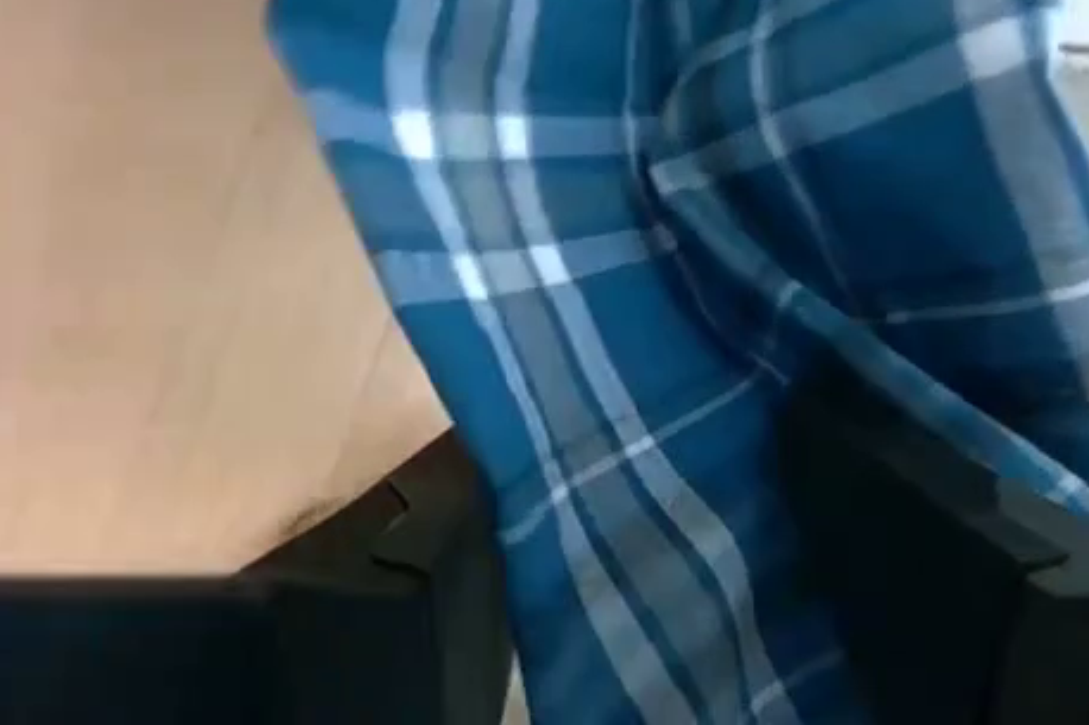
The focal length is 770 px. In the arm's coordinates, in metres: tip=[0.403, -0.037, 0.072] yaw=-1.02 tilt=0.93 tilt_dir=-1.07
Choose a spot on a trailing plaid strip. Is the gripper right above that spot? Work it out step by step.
Trailing plaid strip: at (681, 345)
Where the gripper would land: (656, 430)
Error right in the picture ~ 0.000 m
Error up in the picture ~ 0.014 m
Picture right, in the arm's axes = (cos(yaw), sin(yaw)) = (cos(-1.02), sin(-1.02)) = (0.523, -0.852)
Picture up, in the arm's axes = (-sin(yaw), cos(yaw)) = (0.852, 0.523)
Move = error right * picture right + error up * picture up = 0.000 * (0.523, -0.852) + 0.014 * (0.852, 0.523) = (0.012, 0.007) m
Goal = tip + move = (0.403, -0.037) + (0.012, 0.007) = (0.415, -0.030) m
Distance to move = sqrt(0.012**2 + 0.007**2) = 0.014 m
Lined up (within 0.02 m)? 0.014 < 0.02, so yes
